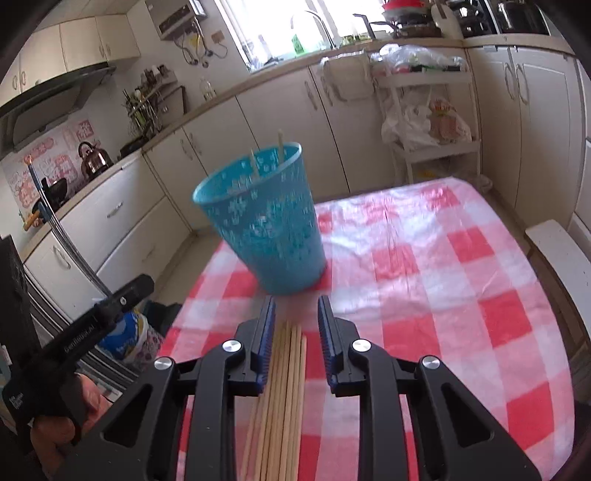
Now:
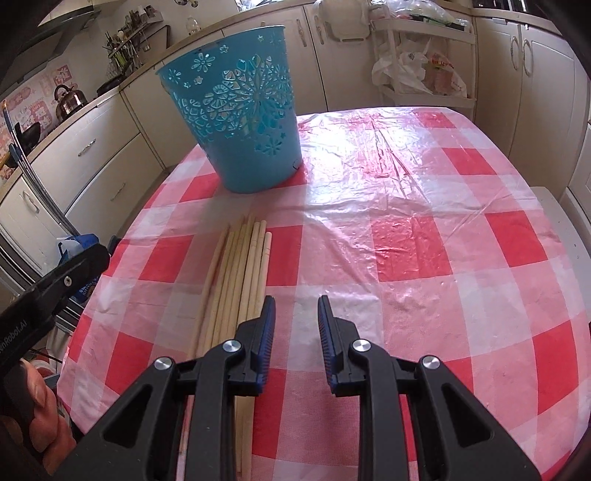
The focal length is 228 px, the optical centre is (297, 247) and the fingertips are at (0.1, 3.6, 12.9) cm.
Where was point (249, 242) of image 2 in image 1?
[289, 346]
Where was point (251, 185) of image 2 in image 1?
[284, 289]
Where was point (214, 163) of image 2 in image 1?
[247, 264]
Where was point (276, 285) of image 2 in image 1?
[311, 378]
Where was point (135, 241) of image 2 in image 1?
[186, 330]
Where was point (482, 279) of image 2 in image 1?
[466, 364]
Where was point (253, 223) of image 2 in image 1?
[291, 328]
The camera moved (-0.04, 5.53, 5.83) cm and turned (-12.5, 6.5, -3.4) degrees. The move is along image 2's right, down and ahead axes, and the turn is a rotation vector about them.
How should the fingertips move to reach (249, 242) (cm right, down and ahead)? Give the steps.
Match in image 1: (289, 346)
Lens distortion: too large to triangulate
Estimated depth ≈ 18.8 cm
Right of the camera = (x − centre x) × depth / focal length = (249 − 297) × 18.8 / 228 = -4.0 cm
Down from the camera = (y − centre y) × depth / focal length = (242 − 247) × 18.8 / 228 = -0.4 cm
From the fingertips = (right, down, depth) − fingertips = (-4.0, -0.4, 18.8) − (0.1, 3.6, 12.9) = (-4.1, -4.0, 5.9) cm
Between the fingers? no
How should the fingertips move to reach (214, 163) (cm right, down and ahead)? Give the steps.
Match in image 1: (247, 264)
Lens distortion: too large to triangulate
Estimated depth ≈ 21.4 cm
Right of the camera ≈ -8.6 cm
Down from the camera ≈ -8.8 cm
From the fingertips = (right, down, depth) − fingertips = (-8.6, -8.8, 21.4) − (0.1, 3.6, 12.9) = (-8.7, -12.4, 8.5) cm
Between the fingers? no
